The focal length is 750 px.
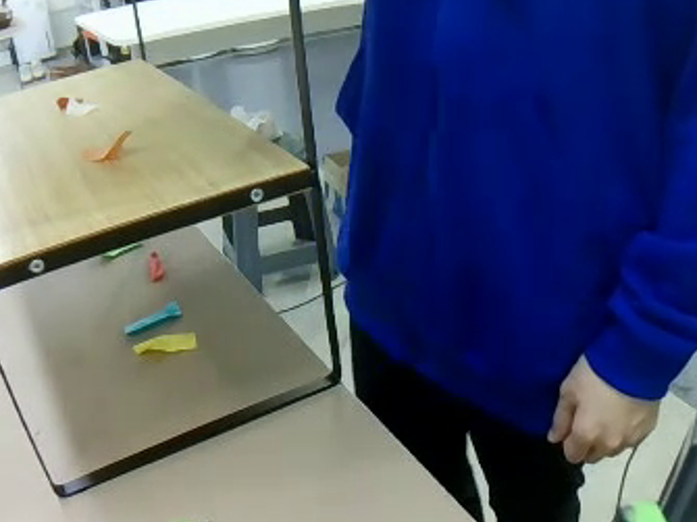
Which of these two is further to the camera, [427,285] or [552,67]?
[427,285]

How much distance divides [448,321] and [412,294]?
0.135 feet

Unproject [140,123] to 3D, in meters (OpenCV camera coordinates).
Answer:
(-0.158, -0.105, 0.547)

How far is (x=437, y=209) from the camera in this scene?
0.564 meters

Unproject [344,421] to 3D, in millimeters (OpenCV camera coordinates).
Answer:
(-3, 105, 483)

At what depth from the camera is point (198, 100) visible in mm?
584

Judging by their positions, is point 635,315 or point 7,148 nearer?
point 635,315

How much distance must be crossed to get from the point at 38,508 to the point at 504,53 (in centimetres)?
41.8

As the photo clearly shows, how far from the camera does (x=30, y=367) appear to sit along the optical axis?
0.562m

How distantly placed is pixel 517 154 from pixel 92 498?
358mm

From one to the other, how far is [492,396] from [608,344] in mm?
163

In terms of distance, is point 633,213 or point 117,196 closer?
point 117,196

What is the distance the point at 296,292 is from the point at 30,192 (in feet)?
6.171

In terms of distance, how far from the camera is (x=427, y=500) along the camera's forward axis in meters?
0.418

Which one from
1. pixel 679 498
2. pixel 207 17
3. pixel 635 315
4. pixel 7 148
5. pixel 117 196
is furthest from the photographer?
pixel 207 17

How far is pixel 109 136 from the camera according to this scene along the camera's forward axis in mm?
528

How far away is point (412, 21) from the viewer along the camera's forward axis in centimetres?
52.6

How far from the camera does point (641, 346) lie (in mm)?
462

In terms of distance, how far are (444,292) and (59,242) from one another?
32.5 centimetres

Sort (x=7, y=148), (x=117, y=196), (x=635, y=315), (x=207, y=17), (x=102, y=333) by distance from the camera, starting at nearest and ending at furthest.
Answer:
1. (x=117, y=196)
2. (x=635, y=315)
3. (x=7, y=148)
4. (x=102, y=333)
5. (x=207, y=17)

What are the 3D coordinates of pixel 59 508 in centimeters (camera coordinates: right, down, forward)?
(-18.4, 15.3, 43.0)

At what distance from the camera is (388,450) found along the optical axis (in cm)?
45.6

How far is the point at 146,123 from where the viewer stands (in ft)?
1.790
